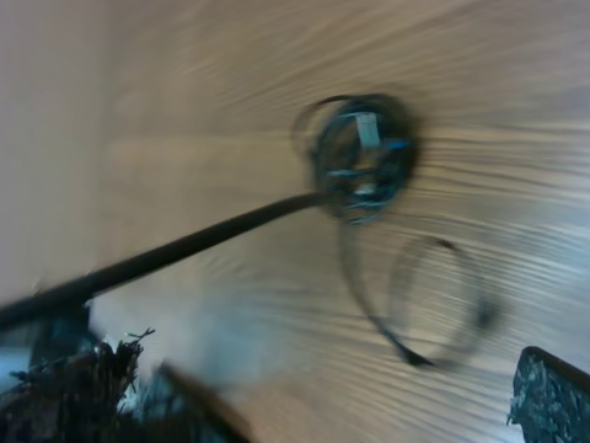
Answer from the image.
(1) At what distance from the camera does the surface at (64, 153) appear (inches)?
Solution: 36 in
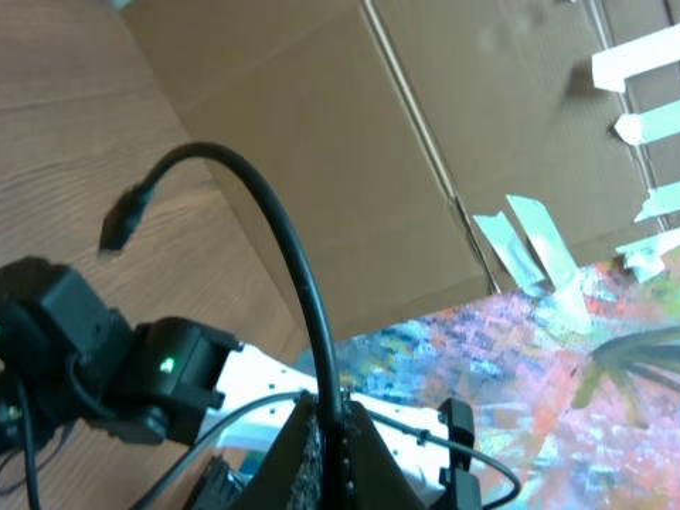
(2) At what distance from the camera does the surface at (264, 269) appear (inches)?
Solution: 40 in
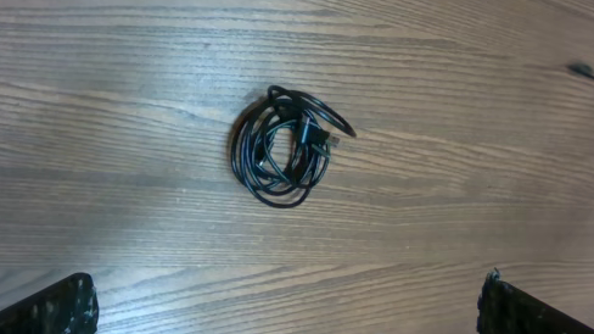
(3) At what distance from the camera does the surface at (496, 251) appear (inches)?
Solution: 22 in
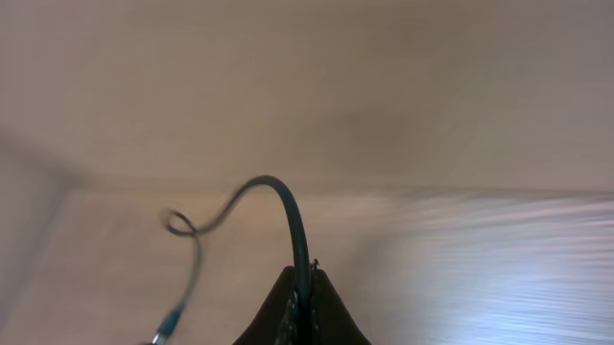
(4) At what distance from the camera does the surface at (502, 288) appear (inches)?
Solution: 10 in
